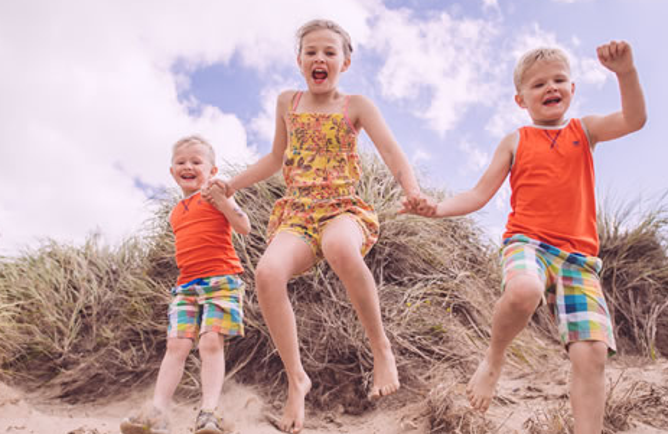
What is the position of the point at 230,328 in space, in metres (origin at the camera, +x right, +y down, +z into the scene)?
(-0.58, 0.62, 3.28)

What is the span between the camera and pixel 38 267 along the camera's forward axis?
612 cm

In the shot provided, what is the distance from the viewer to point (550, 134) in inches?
111

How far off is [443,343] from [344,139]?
66.6 inches

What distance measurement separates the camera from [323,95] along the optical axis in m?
3.29

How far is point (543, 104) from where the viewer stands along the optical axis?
2855 millimetres

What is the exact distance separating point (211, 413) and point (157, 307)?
210 centimetres

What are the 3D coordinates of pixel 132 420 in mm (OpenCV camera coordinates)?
(-931, 938, 2723)

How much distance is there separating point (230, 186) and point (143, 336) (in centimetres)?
195

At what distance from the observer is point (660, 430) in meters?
2.95

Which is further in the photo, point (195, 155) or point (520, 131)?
point (195, 155)

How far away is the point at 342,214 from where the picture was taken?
306 centimetres

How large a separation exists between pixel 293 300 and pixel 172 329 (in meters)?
1.13

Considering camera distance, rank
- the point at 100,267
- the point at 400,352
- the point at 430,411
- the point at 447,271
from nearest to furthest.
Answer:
the point at 430,411
the point at 400,352
the point at 447,271
the point at 100,267

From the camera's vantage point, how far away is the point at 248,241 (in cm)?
469

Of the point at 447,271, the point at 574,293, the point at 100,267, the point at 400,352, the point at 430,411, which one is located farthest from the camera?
the point at 100,267

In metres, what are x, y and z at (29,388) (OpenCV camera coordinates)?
(-2.47, 1.39, 4.80)

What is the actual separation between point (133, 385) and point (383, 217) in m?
2.30

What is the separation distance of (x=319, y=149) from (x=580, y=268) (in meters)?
1.43

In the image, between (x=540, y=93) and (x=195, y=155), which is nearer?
(x=540, y=93)

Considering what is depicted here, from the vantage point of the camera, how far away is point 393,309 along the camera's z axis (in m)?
4.12

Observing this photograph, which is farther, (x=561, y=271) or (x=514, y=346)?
(x=514, y=346)

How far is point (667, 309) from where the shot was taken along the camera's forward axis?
5.73 metres
